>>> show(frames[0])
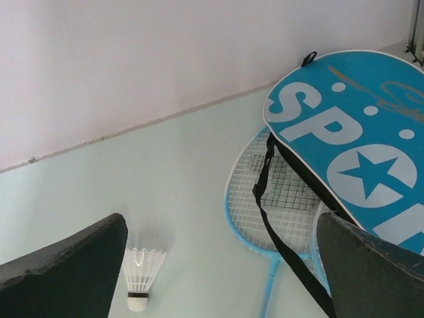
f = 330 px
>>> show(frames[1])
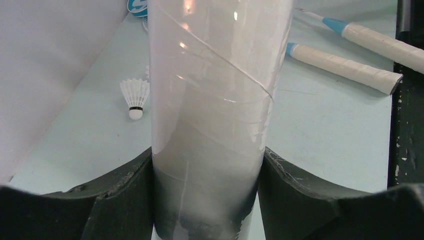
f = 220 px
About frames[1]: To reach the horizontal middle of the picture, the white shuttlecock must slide right.
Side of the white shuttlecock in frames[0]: left.
